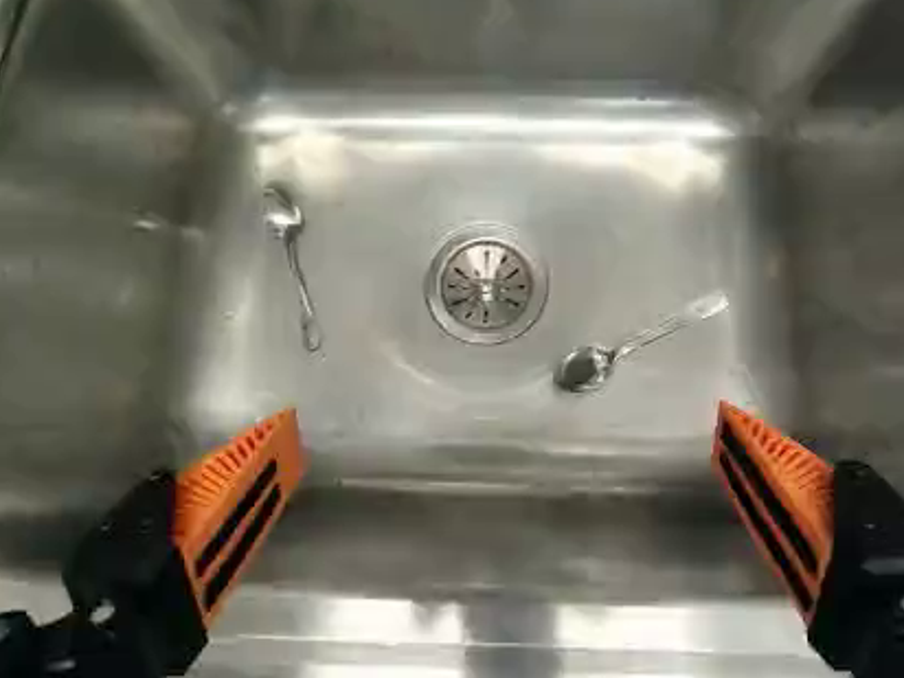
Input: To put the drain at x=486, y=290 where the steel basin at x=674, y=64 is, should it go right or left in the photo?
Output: Right
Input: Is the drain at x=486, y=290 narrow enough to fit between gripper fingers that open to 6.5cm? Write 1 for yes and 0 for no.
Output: 0
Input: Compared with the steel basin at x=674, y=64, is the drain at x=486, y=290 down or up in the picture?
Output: Down
